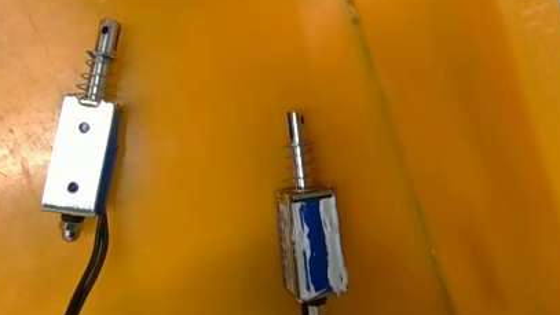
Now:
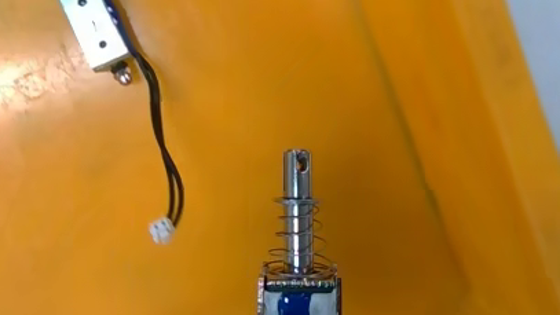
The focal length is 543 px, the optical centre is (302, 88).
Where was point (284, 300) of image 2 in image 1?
moved
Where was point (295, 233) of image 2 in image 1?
moved
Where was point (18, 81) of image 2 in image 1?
out of view
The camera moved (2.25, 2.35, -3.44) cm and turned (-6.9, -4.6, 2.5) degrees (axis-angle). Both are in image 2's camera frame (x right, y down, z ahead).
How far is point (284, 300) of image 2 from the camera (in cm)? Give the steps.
Same point in image 1: it moved, so can't triangulate
Depth by eye ≈ 9.8 cm
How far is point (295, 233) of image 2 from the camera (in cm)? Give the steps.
Same point in image 1: it moved, so can't triangulate
Depth by eye ≈ 10.6 cm
